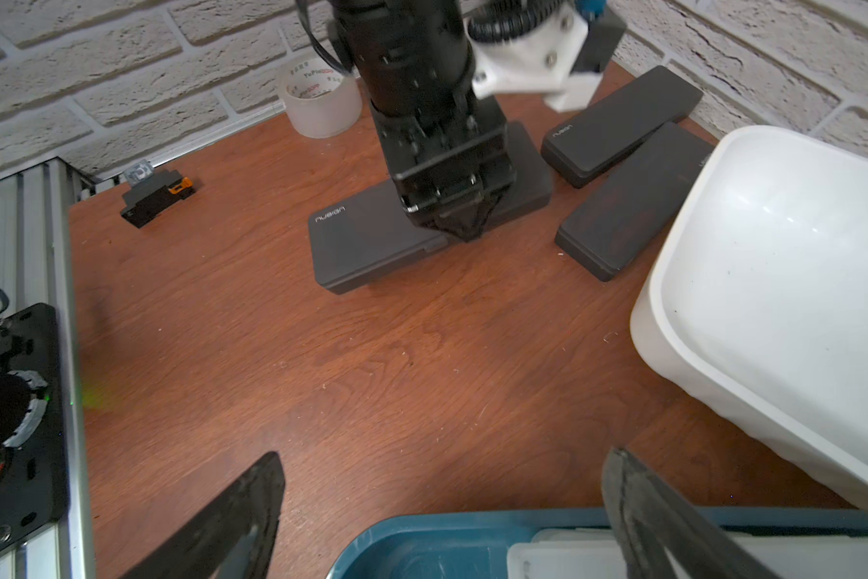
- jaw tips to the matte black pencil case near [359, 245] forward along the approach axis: 8 inches
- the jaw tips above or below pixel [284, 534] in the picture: above
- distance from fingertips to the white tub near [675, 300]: 12 inches
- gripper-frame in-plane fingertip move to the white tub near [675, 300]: right: 8 inches, then down: 2 inches
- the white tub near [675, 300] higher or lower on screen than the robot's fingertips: higher
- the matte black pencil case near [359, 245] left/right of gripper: left
